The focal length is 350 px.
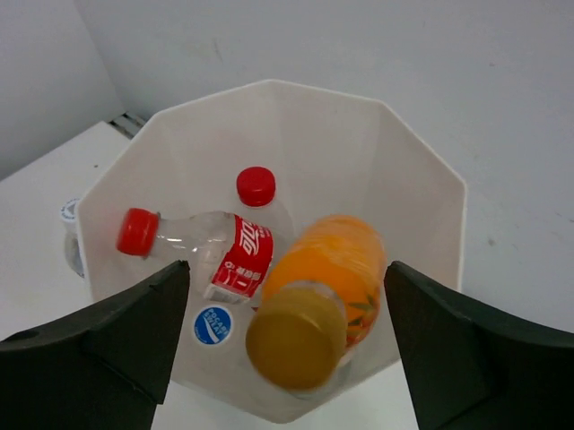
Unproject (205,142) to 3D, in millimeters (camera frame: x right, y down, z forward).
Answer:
(-67, -59, 271)

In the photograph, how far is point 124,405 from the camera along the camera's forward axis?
90 mm

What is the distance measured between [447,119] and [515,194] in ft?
0.288

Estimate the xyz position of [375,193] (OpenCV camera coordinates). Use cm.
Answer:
(6.7, -2.1, 29.1)

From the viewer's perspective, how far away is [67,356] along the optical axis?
6.8cm

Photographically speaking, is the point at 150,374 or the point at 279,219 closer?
the point at 150,374

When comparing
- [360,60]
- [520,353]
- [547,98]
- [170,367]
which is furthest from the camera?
[360,60]

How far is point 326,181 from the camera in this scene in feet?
1.033

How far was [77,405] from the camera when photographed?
0.232 feet

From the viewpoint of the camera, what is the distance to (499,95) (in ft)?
0.856

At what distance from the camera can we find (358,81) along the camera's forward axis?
336 millimetres

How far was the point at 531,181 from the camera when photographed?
0.285 metres

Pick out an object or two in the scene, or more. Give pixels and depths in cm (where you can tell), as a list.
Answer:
- white bin (421, 175): 23.2 cm
- orange bottle (328, 287)

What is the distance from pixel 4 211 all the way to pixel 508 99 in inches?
27.07

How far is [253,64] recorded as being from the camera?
0.420 meters

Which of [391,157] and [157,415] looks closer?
[391,157]

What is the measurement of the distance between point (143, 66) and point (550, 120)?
60.7cm

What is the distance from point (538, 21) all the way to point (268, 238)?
0.223 m
